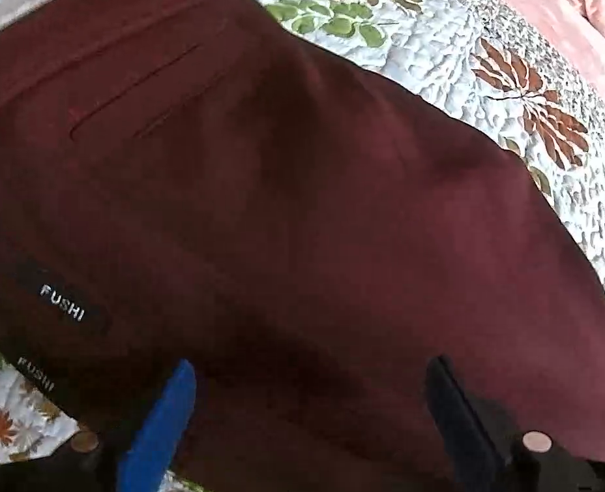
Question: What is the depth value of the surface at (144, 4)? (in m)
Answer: 0.186

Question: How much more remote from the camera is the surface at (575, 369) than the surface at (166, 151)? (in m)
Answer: 0.029

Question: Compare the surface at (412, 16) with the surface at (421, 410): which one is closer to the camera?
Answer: surface at (421, 410)

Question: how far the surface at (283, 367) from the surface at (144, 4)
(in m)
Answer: 0.205

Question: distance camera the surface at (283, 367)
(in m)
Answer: 0.138

